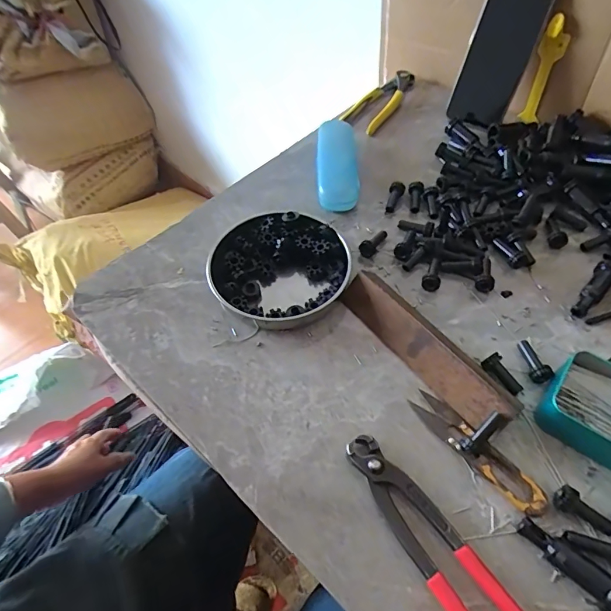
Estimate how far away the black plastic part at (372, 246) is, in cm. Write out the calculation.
Edges: (361, 255), (385, 230)
Real size parallel to the image plane: about 3.7 cm
Apparent size = sqrt((385 - 361)^2 + (255 - 230)^2) = 35 px
Focal length: about 420 px
Distance = focal length * real size / apparent size = 420 * 3.7 / 35 = 44.4 cm
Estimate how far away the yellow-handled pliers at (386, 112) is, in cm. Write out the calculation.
Edges: (346, 121), (406, 70)
Real size parallel to the image plane: about 11.5 cm
Apparent size = sqrt((406 - 346)^2 + (121 - 70)^2) = 79 px
Distance = focal length * real size / apparent size = 420 * 11.5 / 79 = 61.1 cm
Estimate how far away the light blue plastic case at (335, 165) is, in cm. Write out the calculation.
Edges: (335, 118), (339, 212)
Real size parallel to the image plane: about 11.6 cm
Apparent size = sqrt((339 - 335)^2 + (212 - 118)^2) = 94 px
Distance = focal length * real size / apparent size = 420 * 11.6 / 94 = 51.8 cm
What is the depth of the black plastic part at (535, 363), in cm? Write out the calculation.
Edges: (517, 344), (549, 380)
Real size parallel to the image plane: about 4.2 cm
Apparent size = sqrt((549 - 517)^2 + (380 - 344)^2) = 48 px
Distance = focal length * real size / apparent size = 420 * 4.2 / 48 = 36.8 cm
